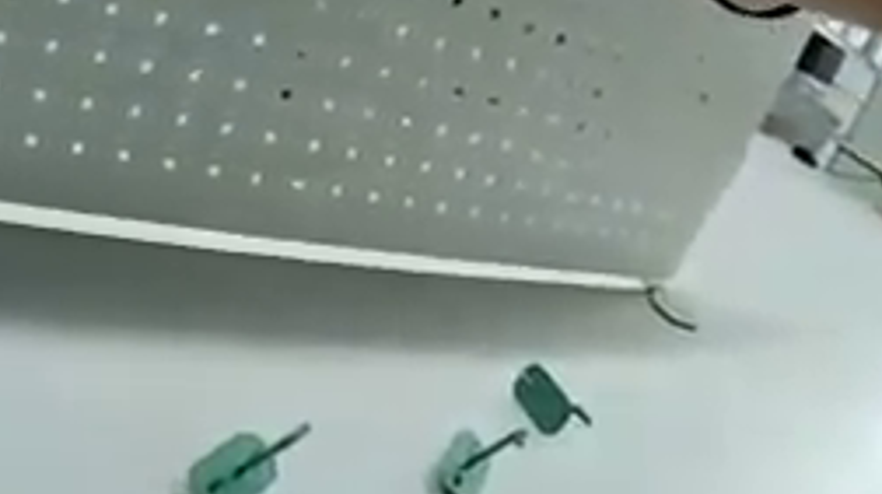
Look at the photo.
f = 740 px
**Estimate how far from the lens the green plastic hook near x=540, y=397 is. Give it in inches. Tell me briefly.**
Roughly 16.0 in.

